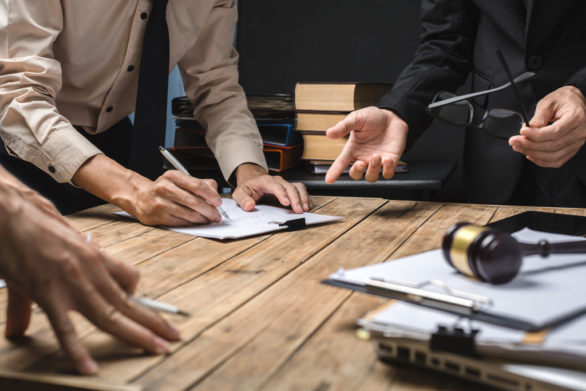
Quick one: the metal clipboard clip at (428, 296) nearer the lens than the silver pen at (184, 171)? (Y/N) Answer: Y
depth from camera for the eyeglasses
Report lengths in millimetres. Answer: About 1092 millimetres from the camera.
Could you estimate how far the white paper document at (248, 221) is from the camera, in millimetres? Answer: About 996 millimetres from the camera.
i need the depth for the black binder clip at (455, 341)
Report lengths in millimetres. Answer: I'd say 617 millimetres.
